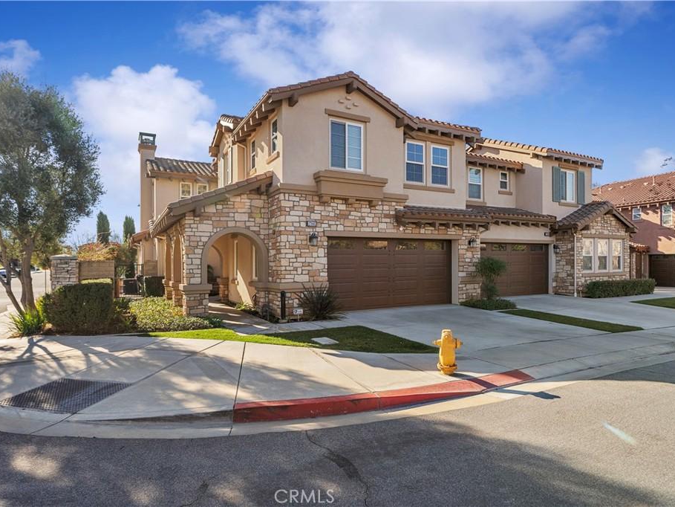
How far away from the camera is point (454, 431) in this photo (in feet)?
16.1

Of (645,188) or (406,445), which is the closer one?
(406,445)

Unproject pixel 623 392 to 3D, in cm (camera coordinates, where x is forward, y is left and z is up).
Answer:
(629, -427, -208)

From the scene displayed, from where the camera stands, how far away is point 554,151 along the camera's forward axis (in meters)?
19.6

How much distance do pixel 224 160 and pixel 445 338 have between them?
15.4m

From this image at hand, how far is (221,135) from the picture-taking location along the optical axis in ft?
64.1

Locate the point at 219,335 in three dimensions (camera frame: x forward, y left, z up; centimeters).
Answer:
(977, 281, -195)

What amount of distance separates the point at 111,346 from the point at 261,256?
18.0 feet

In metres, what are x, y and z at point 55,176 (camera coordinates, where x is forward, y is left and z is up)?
(10.54, 7.31, 1.99)

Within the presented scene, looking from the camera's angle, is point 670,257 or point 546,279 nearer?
point 546,279

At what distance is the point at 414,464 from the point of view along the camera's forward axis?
161 inches

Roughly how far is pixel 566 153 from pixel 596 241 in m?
4.62

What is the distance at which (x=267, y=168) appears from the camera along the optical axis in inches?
544

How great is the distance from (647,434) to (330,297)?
28.8ft

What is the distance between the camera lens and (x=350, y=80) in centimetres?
1319

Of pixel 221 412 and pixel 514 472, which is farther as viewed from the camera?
pixel 221 412

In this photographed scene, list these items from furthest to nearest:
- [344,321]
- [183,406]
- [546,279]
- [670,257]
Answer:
[670,257] → [546,279] → [344,321] → [183,406]

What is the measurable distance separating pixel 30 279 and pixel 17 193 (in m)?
2.74

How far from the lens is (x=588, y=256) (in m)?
20.4

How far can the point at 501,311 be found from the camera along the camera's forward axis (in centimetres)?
1477

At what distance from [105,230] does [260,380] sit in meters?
46.4

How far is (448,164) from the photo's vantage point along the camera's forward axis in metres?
16.4

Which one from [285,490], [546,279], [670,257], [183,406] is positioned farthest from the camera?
[670,257]
